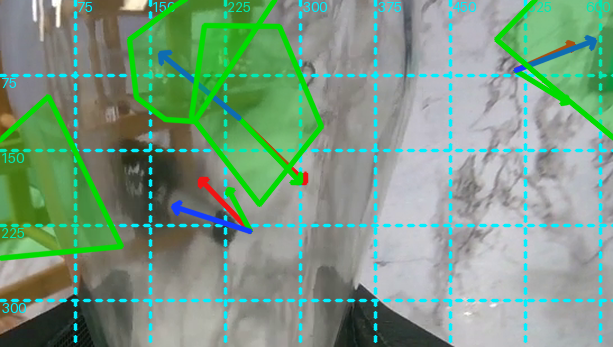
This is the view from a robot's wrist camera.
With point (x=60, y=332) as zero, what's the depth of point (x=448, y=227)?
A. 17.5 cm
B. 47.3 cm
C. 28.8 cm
C. 28.8 cm
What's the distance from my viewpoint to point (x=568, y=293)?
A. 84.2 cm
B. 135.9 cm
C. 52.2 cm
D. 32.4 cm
D. 32.4 cm
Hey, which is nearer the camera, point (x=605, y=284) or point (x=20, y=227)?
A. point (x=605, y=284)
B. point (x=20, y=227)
A. point (x=605, y=284)
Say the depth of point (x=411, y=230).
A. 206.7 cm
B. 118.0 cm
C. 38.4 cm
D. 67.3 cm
C. 38.4 cm
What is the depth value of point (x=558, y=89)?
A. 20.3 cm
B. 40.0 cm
B. 40.0 cm
